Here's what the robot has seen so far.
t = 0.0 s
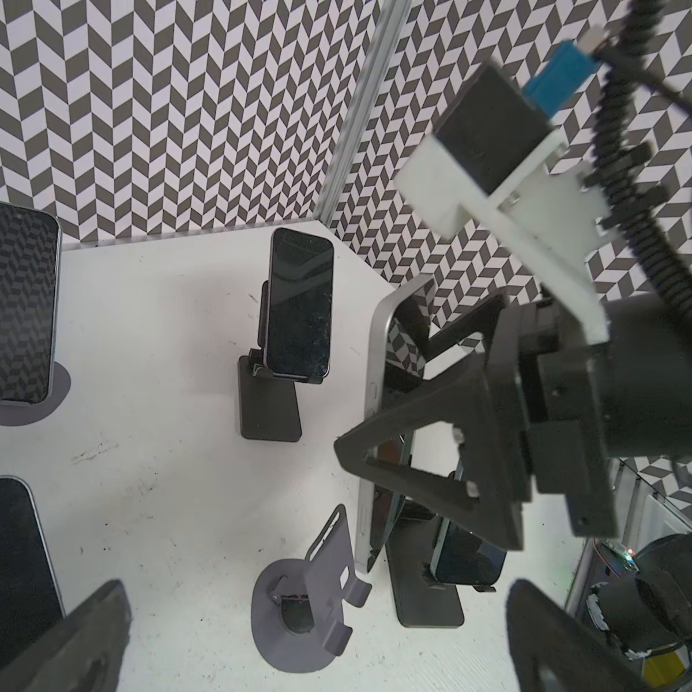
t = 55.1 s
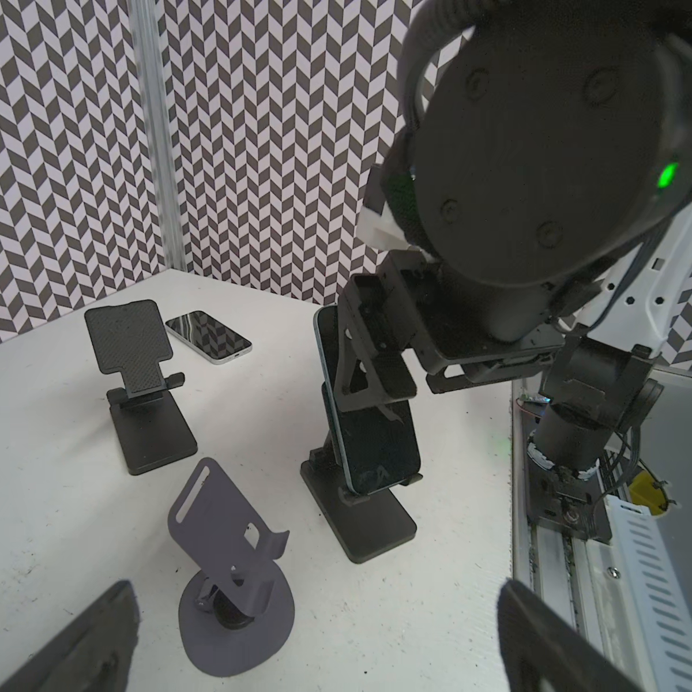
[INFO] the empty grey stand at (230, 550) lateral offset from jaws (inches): 1.7 to the left
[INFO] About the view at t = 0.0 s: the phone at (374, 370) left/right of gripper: right
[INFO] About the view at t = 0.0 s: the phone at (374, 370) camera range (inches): 6.9
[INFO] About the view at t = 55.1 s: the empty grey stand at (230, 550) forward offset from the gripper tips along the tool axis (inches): 4.3
